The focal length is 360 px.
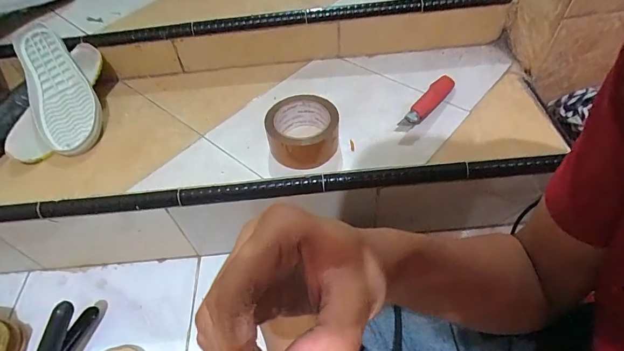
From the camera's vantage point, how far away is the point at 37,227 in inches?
20.08

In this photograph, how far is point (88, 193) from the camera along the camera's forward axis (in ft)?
1.65

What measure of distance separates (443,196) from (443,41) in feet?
1.06

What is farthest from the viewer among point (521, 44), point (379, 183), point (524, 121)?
point (521, 44)

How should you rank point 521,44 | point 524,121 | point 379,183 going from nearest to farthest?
point 379,183
point 524,121
point 521,44

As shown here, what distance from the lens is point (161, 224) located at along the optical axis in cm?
52.8

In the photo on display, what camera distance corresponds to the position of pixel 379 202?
0.52 m

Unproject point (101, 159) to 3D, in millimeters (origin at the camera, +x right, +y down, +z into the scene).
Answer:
(-314, -24, 530)

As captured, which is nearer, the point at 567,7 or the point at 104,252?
the point at 567,7

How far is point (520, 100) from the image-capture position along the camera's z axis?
588 mm

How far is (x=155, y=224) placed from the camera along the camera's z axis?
52.8 cm

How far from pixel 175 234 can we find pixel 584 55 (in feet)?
2.33

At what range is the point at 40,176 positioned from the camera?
1.727ft

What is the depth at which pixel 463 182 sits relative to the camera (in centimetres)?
50.4

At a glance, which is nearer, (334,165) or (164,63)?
(334,165)

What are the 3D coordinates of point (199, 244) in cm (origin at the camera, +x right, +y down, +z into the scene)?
(-18.5, 11.3, 58.2)

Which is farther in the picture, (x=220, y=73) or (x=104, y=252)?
(x=220, y=73)

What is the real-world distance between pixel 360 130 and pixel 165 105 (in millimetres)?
334

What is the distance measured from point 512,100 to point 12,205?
2.531 ft

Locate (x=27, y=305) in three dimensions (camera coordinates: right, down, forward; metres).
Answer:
(-0.450, 0.206, 0.562)

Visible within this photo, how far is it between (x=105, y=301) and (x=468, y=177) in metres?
0.58

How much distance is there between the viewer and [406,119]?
1.735 ft

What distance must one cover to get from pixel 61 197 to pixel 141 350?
249mm
